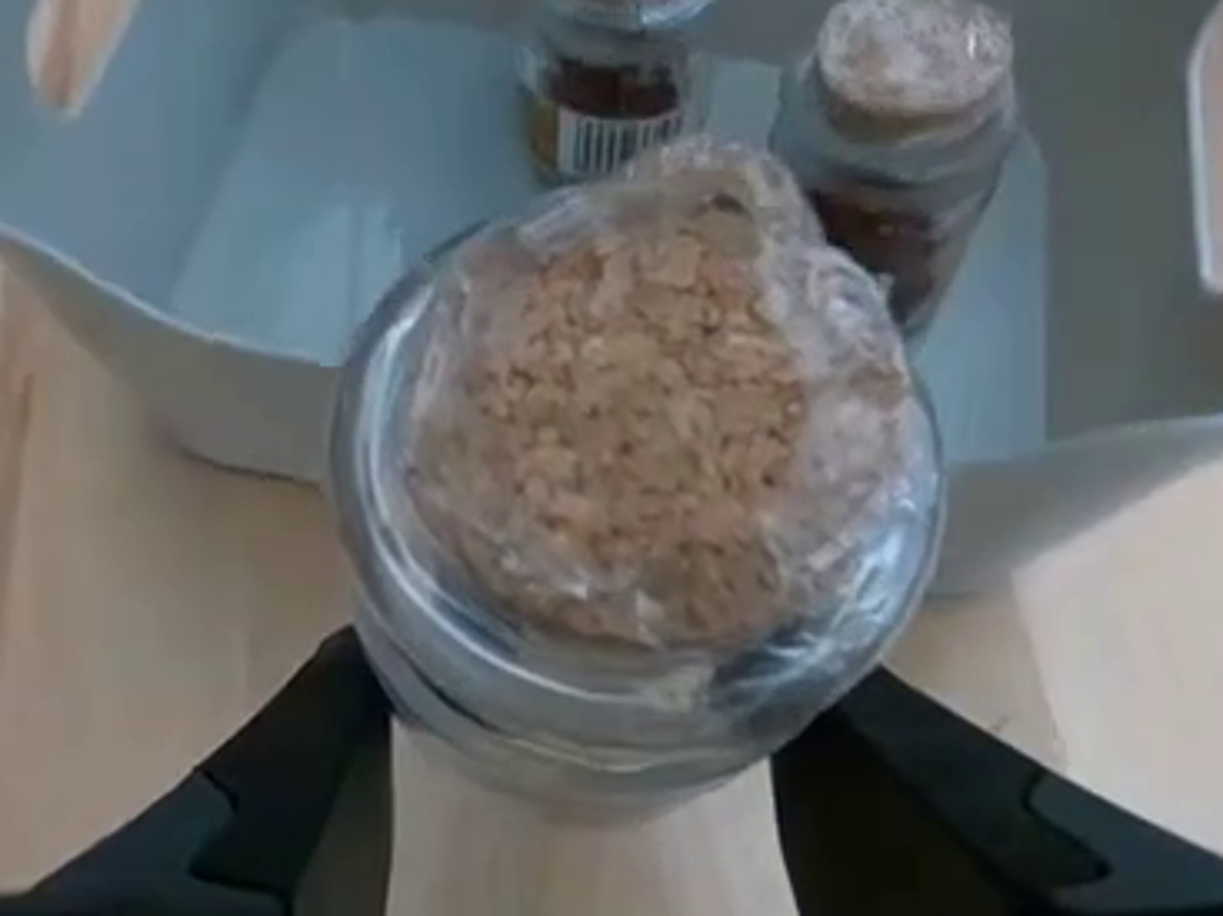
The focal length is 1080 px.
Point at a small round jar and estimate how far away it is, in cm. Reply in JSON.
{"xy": [898, 124], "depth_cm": 16.7}
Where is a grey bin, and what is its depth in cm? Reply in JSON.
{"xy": [284, 141], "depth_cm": 25.0}
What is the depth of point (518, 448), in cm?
6.9
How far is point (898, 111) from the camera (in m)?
0.17
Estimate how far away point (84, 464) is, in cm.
21.5
